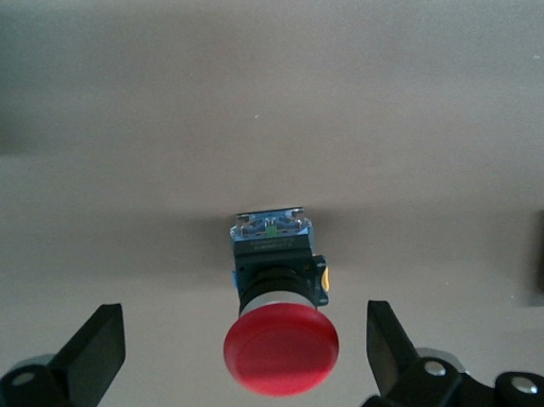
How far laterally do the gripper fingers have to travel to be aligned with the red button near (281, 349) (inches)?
0.5 right
